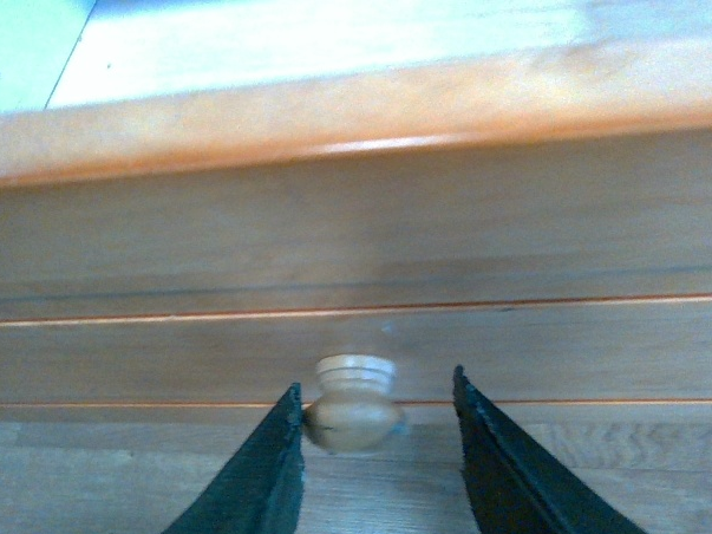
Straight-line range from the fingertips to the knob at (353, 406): 0.5 cm.
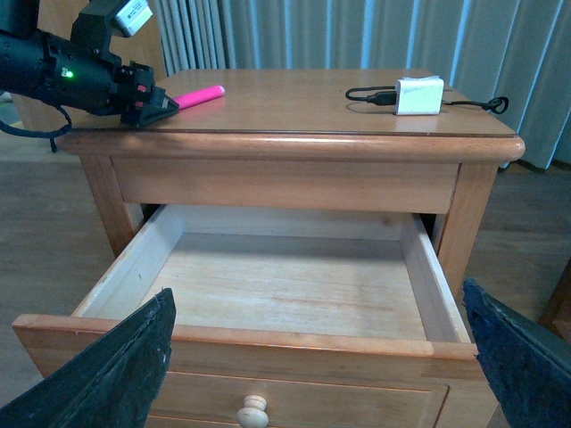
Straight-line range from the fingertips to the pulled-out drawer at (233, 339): 17.5 cm.
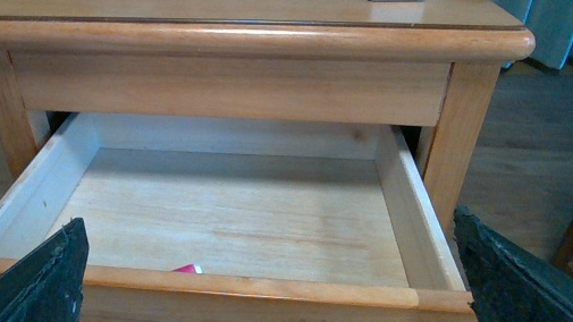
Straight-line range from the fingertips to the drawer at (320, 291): 17.1 cm.
